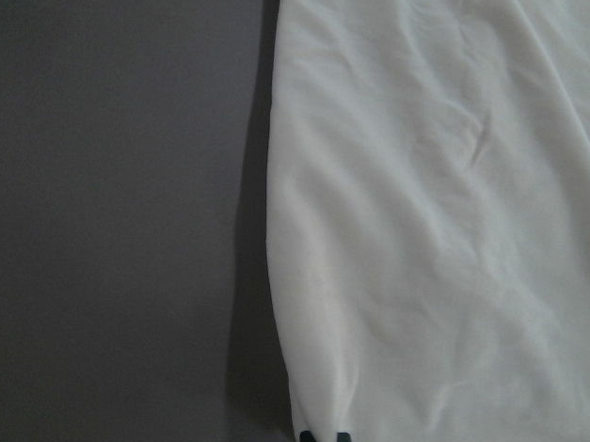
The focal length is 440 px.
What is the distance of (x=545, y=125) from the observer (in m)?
0.21

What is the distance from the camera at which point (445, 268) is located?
0.593 feet

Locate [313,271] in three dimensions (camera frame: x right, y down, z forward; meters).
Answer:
(0.007, 0.019, 0.163)

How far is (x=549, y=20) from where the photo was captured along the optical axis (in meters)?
0.22

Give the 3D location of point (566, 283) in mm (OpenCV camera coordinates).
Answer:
(130, 30, 209)

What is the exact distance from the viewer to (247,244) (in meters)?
0.17

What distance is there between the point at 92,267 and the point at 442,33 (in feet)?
0.57

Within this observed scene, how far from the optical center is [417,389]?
17.5cm

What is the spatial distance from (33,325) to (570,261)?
9.09 inches

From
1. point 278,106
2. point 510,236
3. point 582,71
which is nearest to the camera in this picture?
point 278,106

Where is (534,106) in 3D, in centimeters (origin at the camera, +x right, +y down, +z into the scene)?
(11.4, -5.4, 20.8)

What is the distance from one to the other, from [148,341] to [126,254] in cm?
3.2

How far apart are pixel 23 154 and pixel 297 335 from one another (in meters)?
0.11

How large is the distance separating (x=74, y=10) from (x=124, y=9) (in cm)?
1.7

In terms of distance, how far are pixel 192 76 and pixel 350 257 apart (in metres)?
0.09

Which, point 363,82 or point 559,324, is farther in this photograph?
point 559,324

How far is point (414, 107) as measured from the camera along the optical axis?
7.28 inches

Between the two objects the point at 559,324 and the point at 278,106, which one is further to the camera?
the point at 559,324

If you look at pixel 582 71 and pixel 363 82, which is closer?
pixel 363 82

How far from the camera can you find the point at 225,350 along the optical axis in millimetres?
162

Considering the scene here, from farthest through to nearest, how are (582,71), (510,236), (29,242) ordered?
(582,71) > (510,236) > (29,242)

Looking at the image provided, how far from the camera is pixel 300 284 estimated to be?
15.9cm

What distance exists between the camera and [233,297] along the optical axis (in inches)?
6.47
